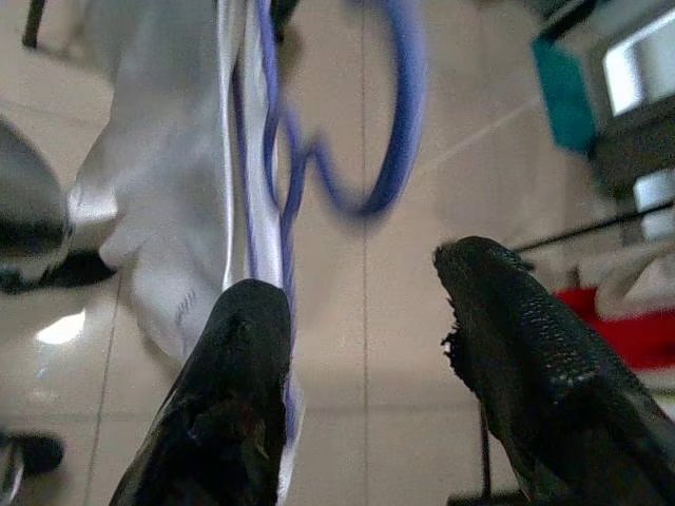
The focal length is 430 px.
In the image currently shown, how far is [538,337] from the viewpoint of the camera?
0.063m

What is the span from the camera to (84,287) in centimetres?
76.0

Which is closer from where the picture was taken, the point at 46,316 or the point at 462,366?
the point at 462,366

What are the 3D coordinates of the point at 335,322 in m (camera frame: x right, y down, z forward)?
(-0.005, 0.169, 0.971)

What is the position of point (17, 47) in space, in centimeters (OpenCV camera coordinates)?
(-61.1, -38.1, 81.1)

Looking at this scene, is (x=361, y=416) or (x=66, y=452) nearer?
(x=66, y=452)

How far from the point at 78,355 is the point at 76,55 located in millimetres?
601

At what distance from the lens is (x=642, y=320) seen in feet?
2.862

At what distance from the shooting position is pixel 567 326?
63 millimetres

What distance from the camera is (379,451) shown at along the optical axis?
94.7cm

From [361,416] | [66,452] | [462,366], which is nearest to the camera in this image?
[462,366]

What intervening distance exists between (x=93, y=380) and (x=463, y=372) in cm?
81.3

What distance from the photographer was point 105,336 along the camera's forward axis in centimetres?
75.8

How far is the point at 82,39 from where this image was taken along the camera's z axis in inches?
34.68

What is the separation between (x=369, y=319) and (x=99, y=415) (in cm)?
57.5

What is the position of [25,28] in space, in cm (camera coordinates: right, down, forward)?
(-59.6, -41.8, 81.3)

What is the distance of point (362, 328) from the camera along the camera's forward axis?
100.0 centimetres

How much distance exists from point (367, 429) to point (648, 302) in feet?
2.079

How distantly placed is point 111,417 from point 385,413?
22.19 inches

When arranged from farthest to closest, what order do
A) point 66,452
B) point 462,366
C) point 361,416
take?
point 361,416
point 66,452
point 462,366

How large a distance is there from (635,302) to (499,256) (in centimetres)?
96.2

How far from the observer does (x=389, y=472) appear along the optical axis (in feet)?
3.096
